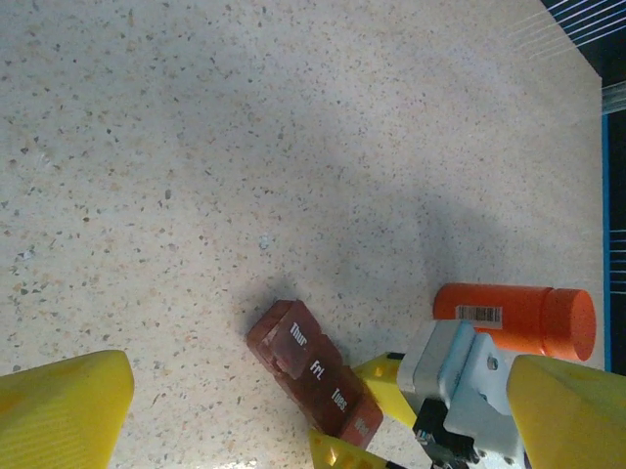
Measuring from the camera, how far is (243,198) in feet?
0.763

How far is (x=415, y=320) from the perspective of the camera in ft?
1.063

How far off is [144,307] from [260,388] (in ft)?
0.285

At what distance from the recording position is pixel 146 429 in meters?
0.190

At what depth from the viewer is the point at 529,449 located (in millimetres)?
86

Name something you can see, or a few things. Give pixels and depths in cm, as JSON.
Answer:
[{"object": "containers", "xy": [311, 373], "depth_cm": 22.7}, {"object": "orange bottle", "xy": [514, 318], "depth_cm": 28.3}]

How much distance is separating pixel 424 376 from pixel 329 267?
123mm

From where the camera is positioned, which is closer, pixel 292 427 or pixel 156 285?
pixel 156 285

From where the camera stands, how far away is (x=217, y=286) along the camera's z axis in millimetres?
219

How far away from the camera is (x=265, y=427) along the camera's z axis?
231 mm

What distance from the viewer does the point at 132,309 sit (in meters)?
0.191

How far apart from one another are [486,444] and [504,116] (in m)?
0.403

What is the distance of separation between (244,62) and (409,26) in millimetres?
188

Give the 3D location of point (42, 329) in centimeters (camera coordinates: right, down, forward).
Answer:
(-12.0, 4.3, 16.8)

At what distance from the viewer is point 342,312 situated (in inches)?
10.85

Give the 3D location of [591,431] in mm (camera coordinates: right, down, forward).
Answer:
(49, 35, 66)

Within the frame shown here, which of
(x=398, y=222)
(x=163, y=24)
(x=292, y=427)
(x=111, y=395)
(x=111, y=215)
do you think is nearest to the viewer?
(x=111, y=395)

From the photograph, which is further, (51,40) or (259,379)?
(259,379)
